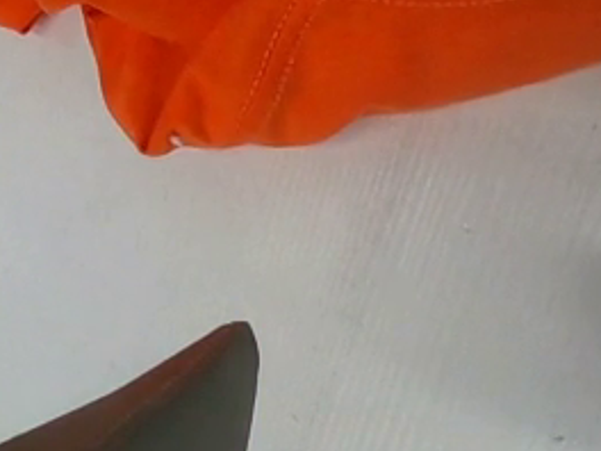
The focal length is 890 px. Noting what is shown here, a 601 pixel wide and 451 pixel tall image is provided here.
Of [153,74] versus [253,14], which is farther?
[153,74]

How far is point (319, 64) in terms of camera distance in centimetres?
26.5

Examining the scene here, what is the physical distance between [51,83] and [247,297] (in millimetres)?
127

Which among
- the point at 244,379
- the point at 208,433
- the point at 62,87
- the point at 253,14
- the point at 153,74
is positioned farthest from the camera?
the point at 62,87

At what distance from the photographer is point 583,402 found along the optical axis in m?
0.271

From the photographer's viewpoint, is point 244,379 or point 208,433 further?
point 244,379

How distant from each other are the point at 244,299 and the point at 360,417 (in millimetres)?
62

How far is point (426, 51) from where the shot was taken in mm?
257

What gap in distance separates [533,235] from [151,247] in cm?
15.3

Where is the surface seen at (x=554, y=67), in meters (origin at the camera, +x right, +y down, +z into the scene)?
(0.076, -0.048, 0.259)

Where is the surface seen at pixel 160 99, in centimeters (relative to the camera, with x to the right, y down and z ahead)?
(-4.2, -3.9, 28.7)

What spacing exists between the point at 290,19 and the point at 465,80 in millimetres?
55

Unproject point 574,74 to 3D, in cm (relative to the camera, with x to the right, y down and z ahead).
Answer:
(8.7, -4.8, 27.4)

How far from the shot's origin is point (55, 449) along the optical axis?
9.6cm

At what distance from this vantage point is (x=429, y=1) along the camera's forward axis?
24.7 cm

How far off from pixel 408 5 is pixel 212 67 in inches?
2.38

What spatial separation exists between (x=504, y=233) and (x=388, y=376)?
6.5 centimetres

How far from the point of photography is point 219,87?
0.886 ft

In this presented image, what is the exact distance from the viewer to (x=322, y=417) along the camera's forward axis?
0.319m

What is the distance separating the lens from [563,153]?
0.904ft

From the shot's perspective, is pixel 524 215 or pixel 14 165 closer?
pixel 524 215

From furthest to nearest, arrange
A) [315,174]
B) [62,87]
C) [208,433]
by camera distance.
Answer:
[62,87], [315,174], [208,433]

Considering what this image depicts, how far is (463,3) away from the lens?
0.245 m
